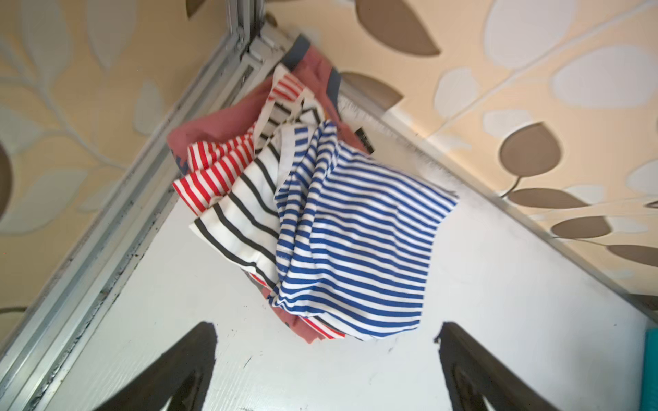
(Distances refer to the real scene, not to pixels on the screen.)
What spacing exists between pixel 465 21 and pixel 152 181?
38.5cm

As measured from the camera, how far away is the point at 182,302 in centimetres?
24.5

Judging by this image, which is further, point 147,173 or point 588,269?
point 588,269

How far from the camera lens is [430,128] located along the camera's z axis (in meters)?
0.375

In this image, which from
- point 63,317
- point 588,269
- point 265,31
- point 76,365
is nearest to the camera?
point 76,365

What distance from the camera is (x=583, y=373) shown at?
1.390ft

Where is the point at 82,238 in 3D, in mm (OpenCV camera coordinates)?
(-275, 36, 256)

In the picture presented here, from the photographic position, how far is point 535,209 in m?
0.432

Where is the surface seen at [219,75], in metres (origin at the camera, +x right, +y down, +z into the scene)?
(-0.149, -0.165, 0.314)

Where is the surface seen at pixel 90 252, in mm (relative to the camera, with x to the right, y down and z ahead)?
(-264, 51, 254)

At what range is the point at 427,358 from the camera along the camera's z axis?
0.327 metres

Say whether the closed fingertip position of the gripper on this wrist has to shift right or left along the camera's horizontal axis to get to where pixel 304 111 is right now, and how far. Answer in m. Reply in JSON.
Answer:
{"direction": "left", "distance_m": 0.025}

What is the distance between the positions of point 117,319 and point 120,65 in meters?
0.222

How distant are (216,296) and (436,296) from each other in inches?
11.88

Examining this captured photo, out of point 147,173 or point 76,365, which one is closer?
point 76,365

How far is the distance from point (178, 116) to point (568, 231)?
2.278ft

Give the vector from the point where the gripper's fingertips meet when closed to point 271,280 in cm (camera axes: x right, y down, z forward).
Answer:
(-5.4, 1.9, 12.6)

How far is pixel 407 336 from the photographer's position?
32.2cm

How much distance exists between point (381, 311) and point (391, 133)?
0.803 ft

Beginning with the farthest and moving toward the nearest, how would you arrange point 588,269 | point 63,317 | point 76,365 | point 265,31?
point 588,269 → point 265,31 → point 63,317 → point 76,365

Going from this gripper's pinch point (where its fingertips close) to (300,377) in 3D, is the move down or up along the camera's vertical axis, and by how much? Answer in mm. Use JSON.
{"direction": "down", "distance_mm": 143}

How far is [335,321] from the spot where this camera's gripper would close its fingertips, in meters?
0.142

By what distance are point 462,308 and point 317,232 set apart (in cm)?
28.6

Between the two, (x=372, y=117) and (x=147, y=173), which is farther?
(x=372, y=117)

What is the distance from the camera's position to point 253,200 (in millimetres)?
216

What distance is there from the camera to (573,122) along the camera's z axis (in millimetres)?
269

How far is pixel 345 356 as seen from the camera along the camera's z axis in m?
0.292
